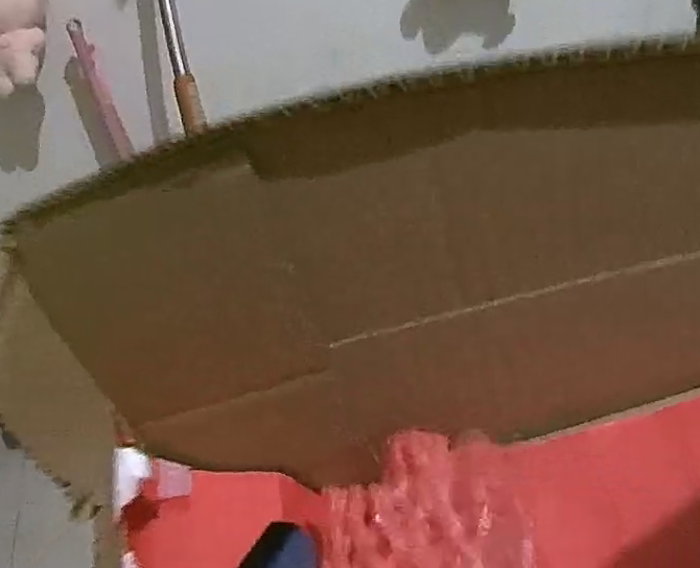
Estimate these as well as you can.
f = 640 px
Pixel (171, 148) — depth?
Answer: 13.8 cm
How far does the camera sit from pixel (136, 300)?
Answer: 15.9 cm
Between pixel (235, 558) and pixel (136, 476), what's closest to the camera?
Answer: pixel (136, 476)
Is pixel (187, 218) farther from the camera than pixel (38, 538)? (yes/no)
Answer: no
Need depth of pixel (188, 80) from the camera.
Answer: 86.9 cm
